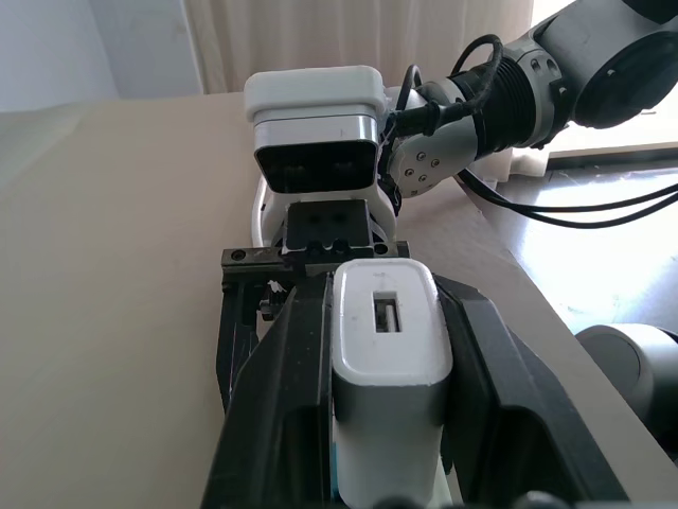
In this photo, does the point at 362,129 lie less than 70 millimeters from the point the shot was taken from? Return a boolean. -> false
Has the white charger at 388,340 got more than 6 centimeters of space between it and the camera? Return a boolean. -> true
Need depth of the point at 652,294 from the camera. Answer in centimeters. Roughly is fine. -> 126 centimeters
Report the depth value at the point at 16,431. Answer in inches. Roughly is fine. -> 7 inches
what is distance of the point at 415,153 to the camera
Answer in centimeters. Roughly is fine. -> 25 centimeters
